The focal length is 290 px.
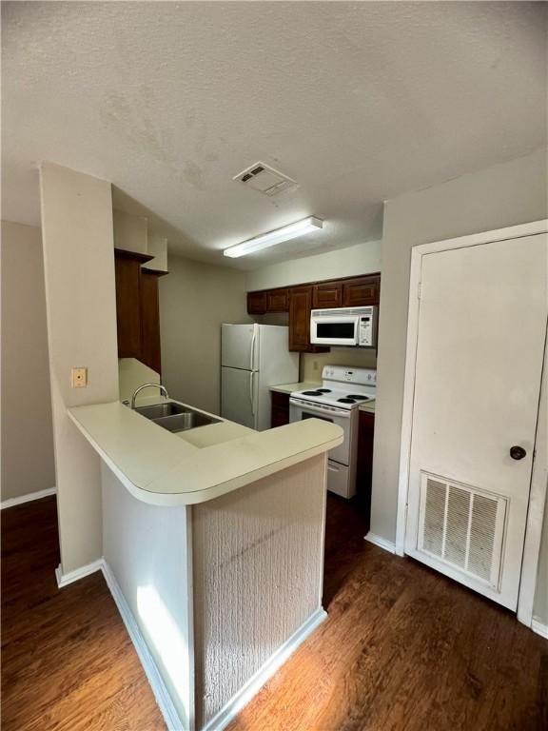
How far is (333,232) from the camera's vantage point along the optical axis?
104 inches

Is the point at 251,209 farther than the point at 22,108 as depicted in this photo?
Yes

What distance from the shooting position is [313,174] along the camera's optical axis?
170cm

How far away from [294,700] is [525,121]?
8.73 feet

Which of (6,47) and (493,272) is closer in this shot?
(6,47)

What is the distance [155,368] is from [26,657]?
1951 millimetres

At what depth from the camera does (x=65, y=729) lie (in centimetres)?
113

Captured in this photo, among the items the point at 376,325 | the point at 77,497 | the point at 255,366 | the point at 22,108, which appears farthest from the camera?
the point at 255,366

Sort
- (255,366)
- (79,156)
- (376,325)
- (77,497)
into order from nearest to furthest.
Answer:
(79,156) → (77,497) → (376,325) → (255,366)

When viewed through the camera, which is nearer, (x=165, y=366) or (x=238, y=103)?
(x=238, y=103)

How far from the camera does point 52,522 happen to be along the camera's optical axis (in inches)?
95.1

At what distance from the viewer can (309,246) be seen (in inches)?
121

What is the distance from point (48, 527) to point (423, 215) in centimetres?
358

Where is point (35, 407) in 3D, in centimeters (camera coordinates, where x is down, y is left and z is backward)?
(39, 221, -271)

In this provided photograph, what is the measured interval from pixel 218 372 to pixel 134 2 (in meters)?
3.50

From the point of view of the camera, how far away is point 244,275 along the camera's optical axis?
4246mm

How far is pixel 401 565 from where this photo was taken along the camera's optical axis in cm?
200

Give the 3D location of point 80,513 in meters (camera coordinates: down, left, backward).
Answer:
(0.94, 1.24, -1.87)

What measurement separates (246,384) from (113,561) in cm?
220

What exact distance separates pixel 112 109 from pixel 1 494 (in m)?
3.11

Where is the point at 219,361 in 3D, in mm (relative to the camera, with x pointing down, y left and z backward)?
(-60, 765, -4098)

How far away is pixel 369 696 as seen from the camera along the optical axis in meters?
1.26

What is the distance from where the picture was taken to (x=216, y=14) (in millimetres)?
842
